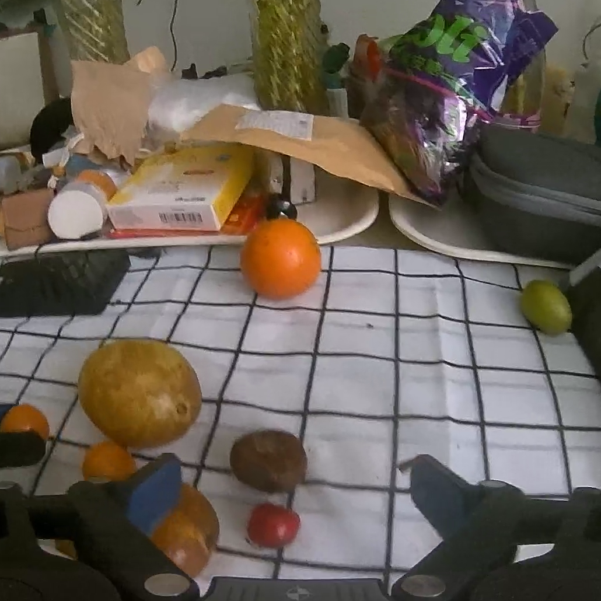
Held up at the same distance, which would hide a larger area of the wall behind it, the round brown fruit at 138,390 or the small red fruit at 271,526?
the round brown fruit

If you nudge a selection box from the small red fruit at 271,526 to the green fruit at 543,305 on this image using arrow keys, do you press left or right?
right

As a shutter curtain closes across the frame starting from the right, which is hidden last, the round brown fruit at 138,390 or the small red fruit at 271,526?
the round brown fruit

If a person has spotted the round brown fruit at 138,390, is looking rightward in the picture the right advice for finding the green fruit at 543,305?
yes

